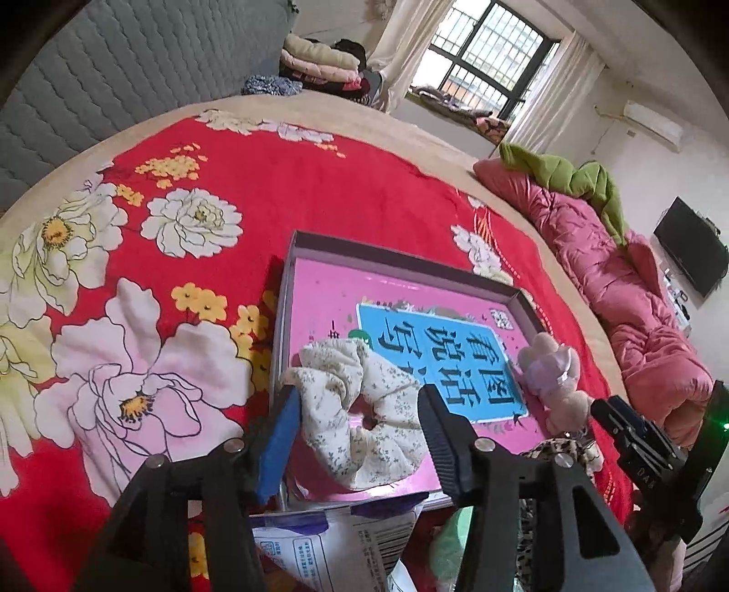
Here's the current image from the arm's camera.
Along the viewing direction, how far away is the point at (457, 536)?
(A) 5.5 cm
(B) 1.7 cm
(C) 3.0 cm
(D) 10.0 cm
(D)
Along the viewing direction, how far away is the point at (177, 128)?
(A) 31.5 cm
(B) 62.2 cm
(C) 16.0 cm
(A)
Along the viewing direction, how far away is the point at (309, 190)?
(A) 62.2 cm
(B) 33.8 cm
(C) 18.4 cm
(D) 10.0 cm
(B)
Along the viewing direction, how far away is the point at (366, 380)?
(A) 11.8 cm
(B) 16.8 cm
(B)
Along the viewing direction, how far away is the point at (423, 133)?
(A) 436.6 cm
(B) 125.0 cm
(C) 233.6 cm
(B)
